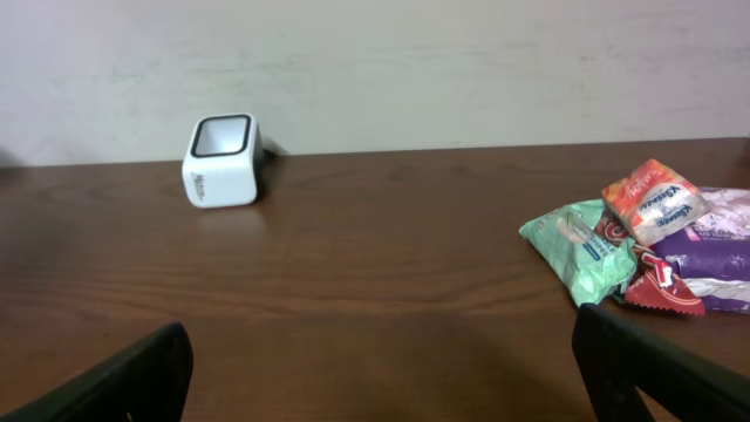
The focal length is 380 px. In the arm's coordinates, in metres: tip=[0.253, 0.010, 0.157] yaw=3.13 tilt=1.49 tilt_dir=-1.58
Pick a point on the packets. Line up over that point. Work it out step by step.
Packets: pixel (645, 235)
Where the gripper would land: below the image
Error right in the image ≈ 0.211 m
Error up in the image ≈ 0.187 m
Image right, in the arm's axes = (cos(yaw), sin(yaw)) = (cos(3.13), sin(3.13)) = (-1.000, 0.012)
Image up, in the arm's axes = (-sin(yaw), cos(yaw)) = (-0.012, -1.000)
Move = error right × image right + error up × image up = 0.211 × (-1.000, 0.012) + 0.187 × (-0.012, -1.000) = (-0.213, -0.184) m
New position = tip + move = (0.253, 0.010) + (-0.213, -0.184) = (0.040, -0.174) m
Length of the move = √((-0.213)² + (-0.184)²) = 0.281 m
Lined up before moving (within 0.02 m)? 0.281 ≥ 0.02, so no
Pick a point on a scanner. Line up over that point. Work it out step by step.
Scanner: pixel (223, 161)
Where the gripper would land: below the image
Error right in the image ≈ -0.189 m
Error up in the image ≈ 0.370 m
Image right, in the arm's axes = (cos(yaw), sin(yaw)) = (cos(3.13), sin(3.13)) = (-1.000, 0.012)
Image up, in the arm's axes = (-sin(yaw), cos(yaw)) = (-0.012, -1.000)
Move = error right × image right + error up × image up = -0.189 × (-1.000, 0.012) + 0.370 × (-0.012, -1.000) = (0.185, -0.372) m
New position = tip + move = (0.253, 0.010) + (0.185, -0.372) = (0.438, -0.362) m
Length of the move = √(0.185² + (-0.372)²) = 0.415 m
Lined up before moving (within 0.02 m)? 0.415 ≥ 0.02, so no
